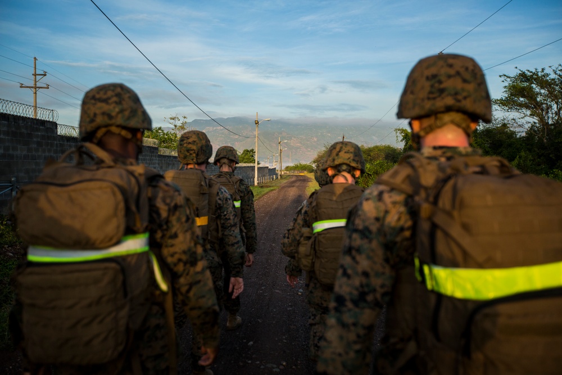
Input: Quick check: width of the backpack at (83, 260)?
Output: ~1.1 feet.
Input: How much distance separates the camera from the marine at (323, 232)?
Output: ~7.5 feet.
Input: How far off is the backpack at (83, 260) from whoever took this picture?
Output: ~4.3 feet.
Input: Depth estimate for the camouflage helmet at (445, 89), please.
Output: ~4.4 feet.
